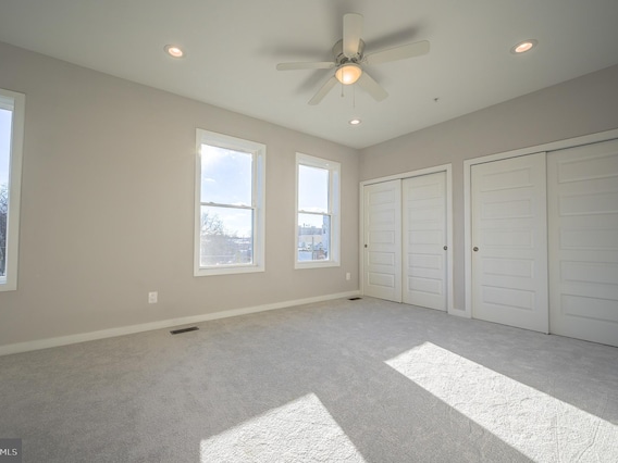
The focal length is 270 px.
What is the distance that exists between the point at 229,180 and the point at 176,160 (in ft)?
2.42

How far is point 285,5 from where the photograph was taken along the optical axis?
205 centimetres

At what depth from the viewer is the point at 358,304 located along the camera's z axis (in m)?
4.45

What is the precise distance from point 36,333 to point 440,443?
3.34 meters

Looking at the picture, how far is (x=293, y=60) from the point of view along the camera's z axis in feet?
8.82

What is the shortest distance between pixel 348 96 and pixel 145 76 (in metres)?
2.31

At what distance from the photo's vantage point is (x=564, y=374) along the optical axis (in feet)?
7.41

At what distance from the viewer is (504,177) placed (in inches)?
144

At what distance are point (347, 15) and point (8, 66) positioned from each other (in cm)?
302

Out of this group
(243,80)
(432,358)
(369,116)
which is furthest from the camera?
(369,116)

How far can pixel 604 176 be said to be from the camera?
118 inches

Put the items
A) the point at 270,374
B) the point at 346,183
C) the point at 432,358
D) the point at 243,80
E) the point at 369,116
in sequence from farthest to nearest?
the point at 346,183
the point at 369,116
the point at 243,80
the point at 432,358
the point at 270,374

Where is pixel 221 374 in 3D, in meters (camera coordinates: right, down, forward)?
(-0.68, 1.11, 2.09)

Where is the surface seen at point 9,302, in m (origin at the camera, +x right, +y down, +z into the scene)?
(-2.66, 0.63, 2.29)

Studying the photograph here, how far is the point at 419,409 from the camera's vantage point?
1736mm

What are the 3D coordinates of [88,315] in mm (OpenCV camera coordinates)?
(-2244, 857, 2665)

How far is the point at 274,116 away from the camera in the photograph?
3891 millimetres

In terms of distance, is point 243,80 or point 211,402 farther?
point 243,80

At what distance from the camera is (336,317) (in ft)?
12.1

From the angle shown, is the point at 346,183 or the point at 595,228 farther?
the point at 346,183

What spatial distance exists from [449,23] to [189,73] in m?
2.46

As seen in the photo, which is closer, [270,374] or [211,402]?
[211,402]

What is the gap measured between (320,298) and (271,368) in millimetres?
2506
